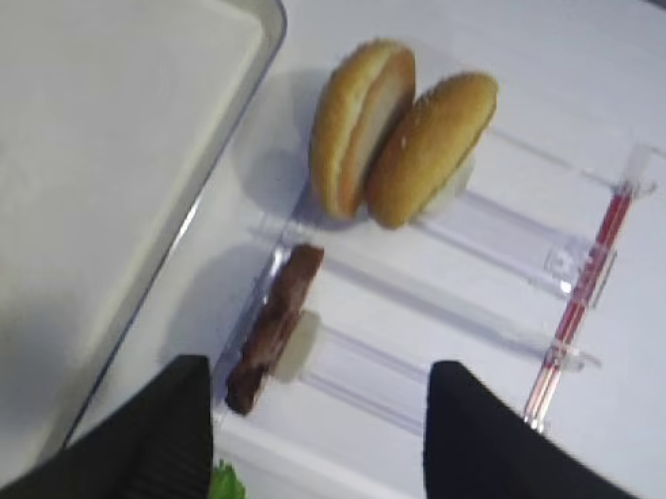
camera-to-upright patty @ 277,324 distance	28.3 centimetres.
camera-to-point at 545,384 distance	38.2 centimetres.
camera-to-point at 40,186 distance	37.5 centimetres.
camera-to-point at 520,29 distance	41.6 centimetres.
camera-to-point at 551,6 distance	42.0 centimetres.
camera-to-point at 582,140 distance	40.7 centimetres.
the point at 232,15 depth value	40.2 centimetres.
